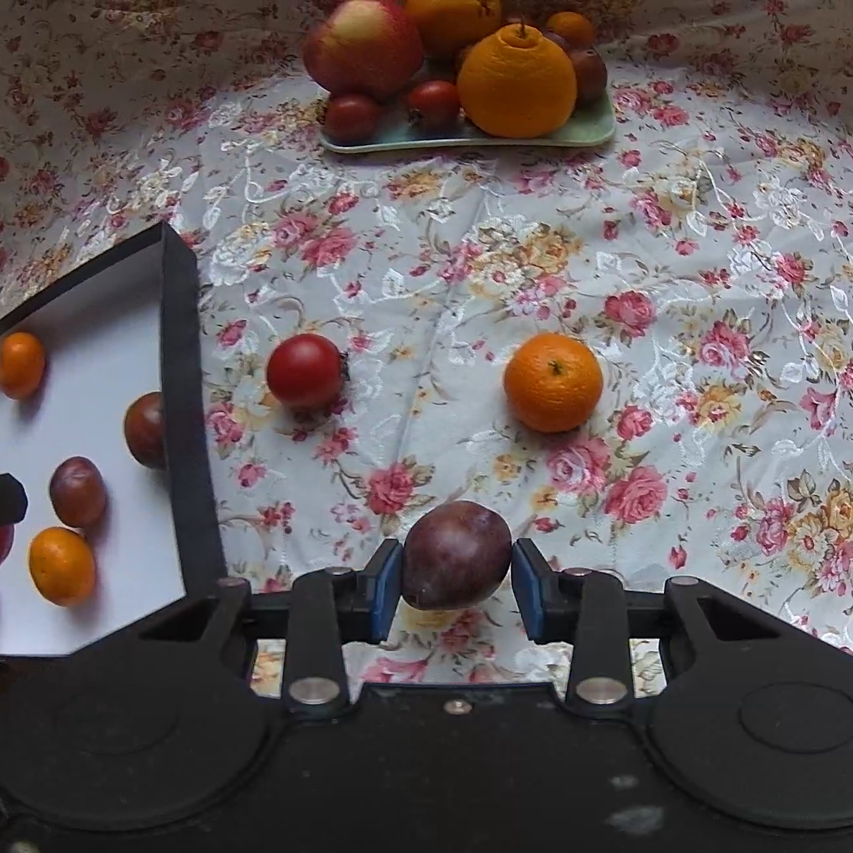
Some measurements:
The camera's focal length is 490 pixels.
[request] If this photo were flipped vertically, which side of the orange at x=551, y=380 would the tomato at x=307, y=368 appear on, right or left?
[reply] left
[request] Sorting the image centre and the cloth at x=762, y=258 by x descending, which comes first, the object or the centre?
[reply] the object
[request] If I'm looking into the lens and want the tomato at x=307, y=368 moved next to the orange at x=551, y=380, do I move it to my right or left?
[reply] left
